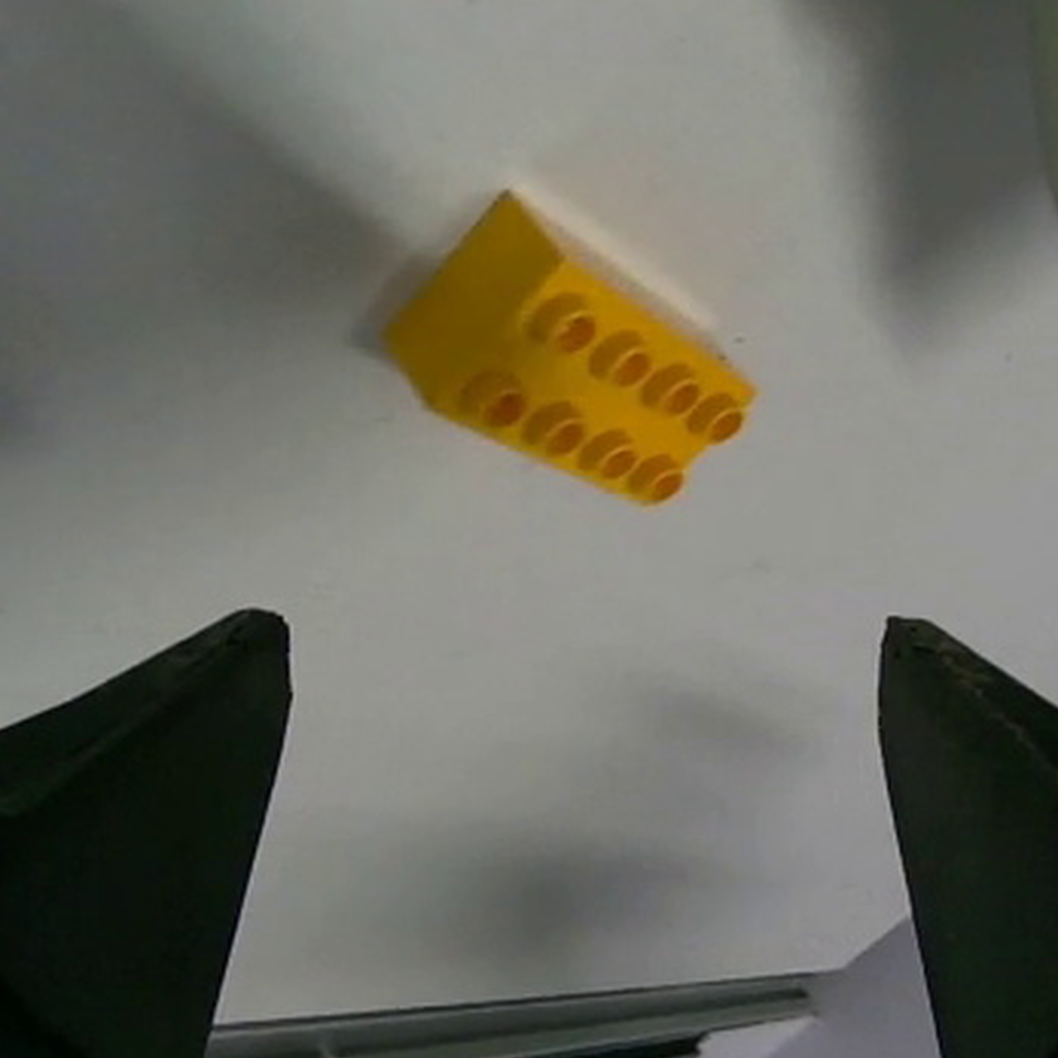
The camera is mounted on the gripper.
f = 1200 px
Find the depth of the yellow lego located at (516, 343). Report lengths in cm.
18.1 cm
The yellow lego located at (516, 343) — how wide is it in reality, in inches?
1.3 in
